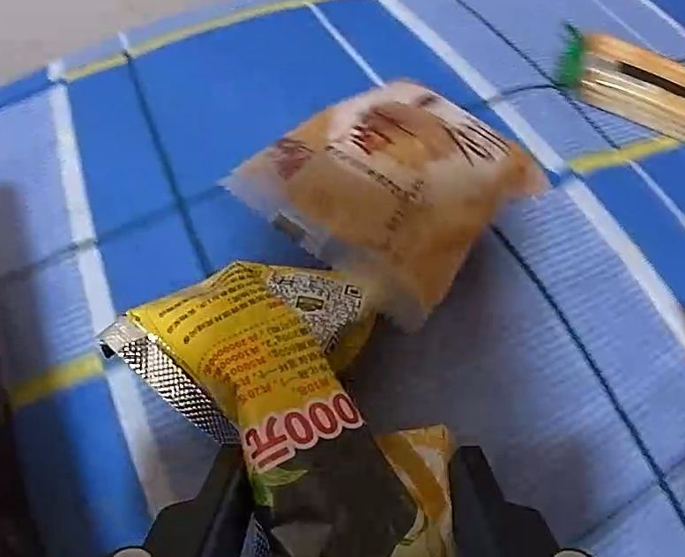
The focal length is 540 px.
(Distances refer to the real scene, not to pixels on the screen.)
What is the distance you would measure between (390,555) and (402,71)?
19.9cm

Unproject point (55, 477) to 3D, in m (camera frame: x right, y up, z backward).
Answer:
(-0.084, -0.056, -0.134)

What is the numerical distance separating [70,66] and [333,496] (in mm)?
248

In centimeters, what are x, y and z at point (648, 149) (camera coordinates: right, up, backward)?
(13.4, 5.9, -20.8)

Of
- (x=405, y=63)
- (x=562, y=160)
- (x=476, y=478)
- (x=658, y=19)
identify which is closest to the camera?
(x=476, y=478)

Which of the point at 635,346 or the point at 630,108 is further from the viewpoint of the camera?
the point at 630,108

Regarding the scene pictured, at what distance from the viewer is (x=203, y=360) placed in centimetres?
11.6

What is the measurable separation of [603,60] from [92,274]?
233 mm

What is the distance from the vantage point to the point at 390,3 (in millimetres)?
261

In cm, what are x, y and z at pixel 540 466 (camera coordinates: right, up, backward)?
(5.5, -5.2, -13.7)

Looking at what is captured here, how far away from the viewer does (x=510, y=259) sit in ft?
0.571

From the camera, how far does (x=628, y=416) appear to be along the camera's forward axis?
0.144 meters

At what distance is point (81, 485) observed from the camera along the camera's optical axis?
13.3cm

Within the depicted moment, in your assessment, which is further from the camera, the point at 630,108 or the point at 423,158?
the point at 630,108

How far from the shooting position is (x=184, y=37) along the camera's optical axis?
0.245m

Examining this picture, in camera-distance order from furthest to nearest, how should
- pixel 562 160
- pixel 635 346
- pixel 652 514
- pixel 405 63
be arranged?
pixel 405 63 → pixel 562 160 → pixel 635 346 → pixel 652 514

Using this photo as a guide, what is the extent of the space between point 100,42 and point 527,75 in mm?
216

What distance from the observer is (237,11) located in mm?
258

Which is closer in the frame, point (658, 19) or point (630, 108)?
point (630, 108)

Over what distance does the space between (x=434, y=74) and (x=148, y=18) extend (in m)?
0.182

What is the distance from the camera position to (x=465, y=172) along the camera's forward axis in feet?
0.532

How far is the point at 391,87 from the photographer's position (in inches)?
7.17
